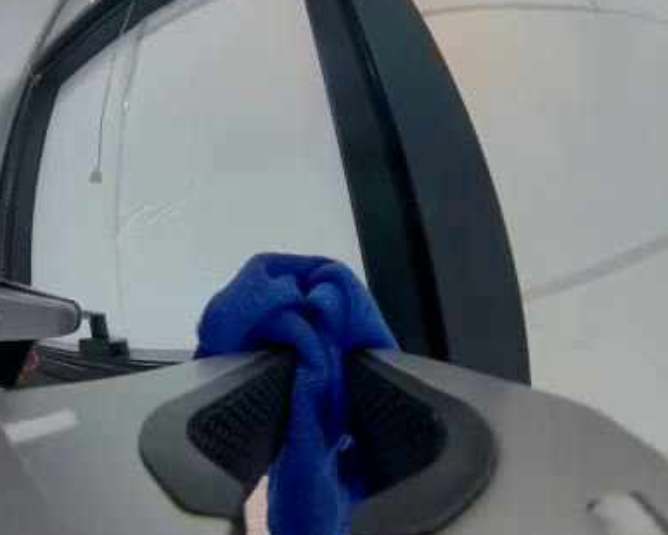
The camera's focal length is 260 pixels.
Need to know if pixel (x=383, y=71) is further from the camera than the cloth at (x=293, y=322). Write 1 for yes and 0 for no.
1
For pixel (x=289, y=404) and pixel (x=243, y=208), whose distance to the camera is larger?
pixel (x=243, y=208)
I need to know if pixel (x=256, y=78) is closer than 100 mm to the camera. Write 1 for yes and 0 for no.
0
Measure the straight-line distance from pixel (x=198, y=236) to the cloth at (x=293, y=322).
about 285 mm
